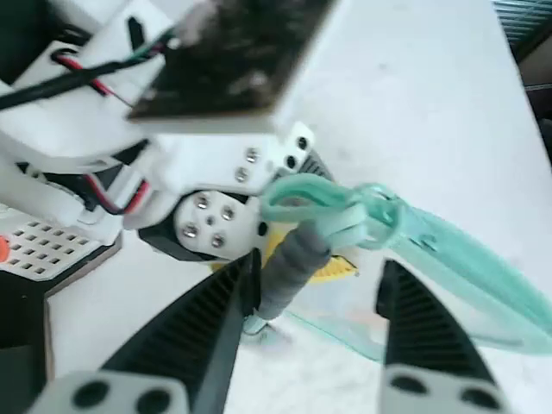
closer one? point (530, 360) / point (113, 366)
Tell me briefly.
Point (113, 366) is closer to the camera.
Tell me if point (133, 235) is farther away than point (175, 390).
yes
What's the depth of point (27, 286) in this frame? Tell me briefly.
I'd say 26.7 cm.
How far into the scene is point (169, 268), counting from the camera? Tell me briefly.
Close to 30.6 cm.
please estimate depth for point (479, 99)
Tell me briefly.
Around 46.0 cm.
